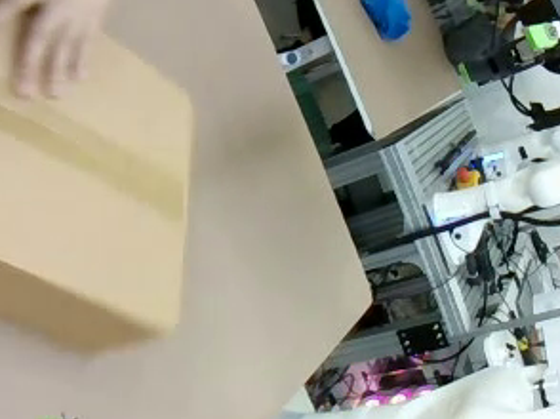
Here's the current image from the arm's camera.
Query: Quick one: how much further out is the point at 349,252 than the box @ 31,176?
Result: About 60.7 cm
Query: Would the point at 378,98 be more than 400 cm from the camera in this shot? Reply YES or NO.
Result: NO
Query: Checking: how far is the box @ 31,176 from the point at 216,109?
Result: About 44.1 cm
